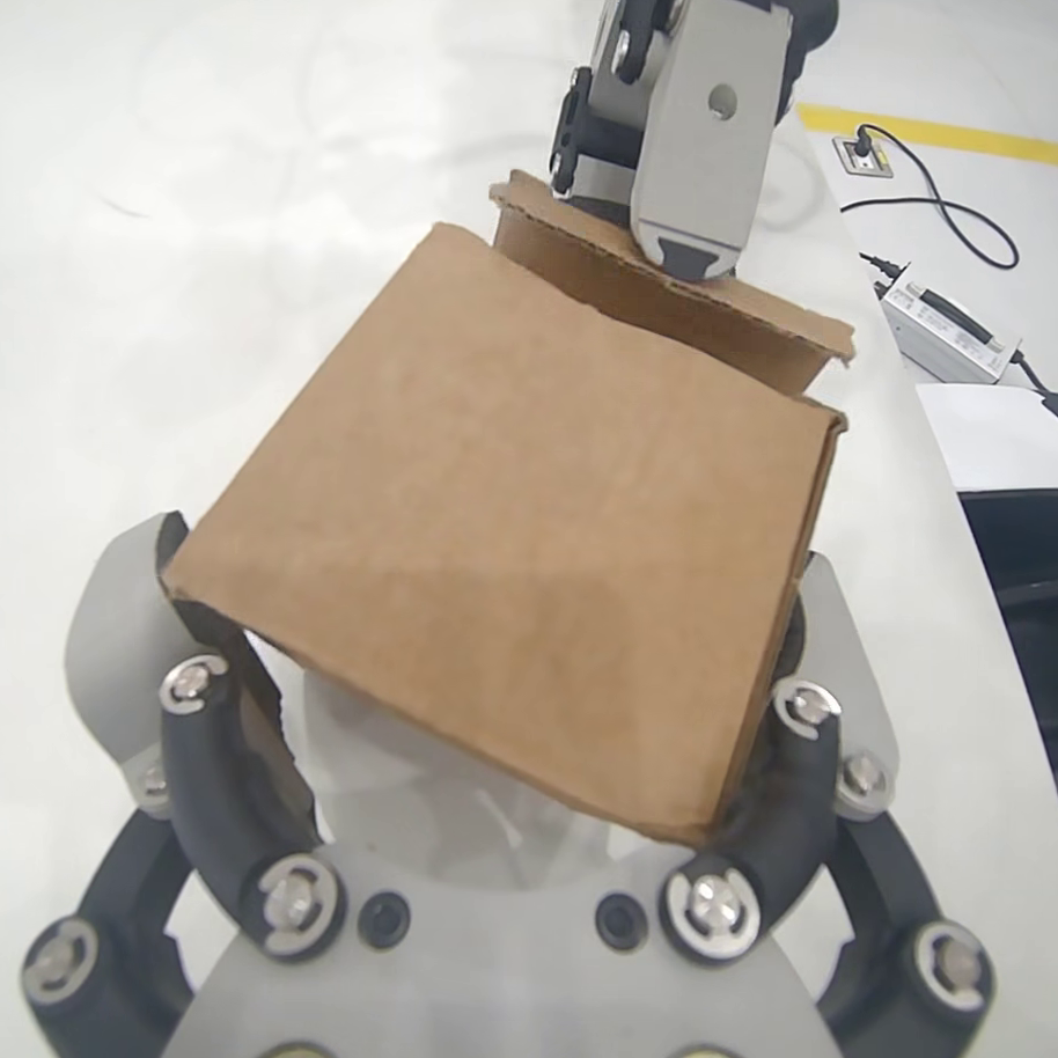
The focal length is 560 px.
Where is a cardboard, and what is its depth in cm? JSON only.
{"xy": [526, 519], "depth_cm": 8.3}
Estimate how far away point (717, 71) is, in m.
0.101
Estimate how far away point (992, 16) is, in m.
1.587
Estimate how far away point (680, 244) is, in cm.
11.0
